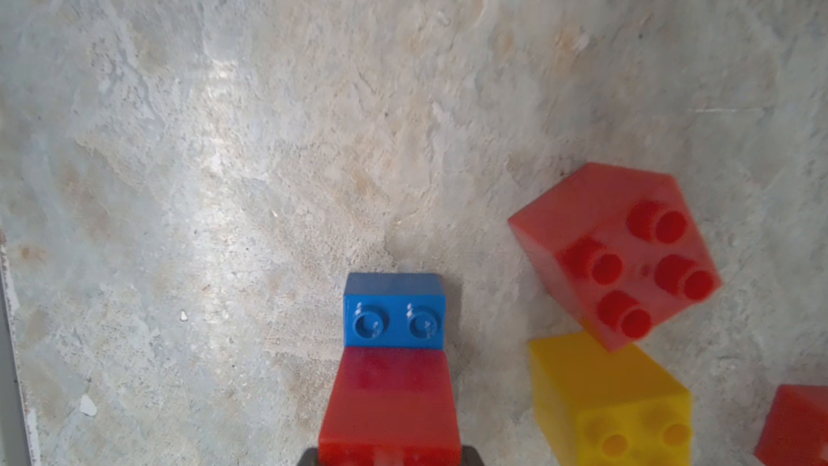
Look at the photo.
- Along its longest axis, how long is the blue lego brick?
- 1.2 inches
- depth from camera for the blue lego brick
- 4.7 inches
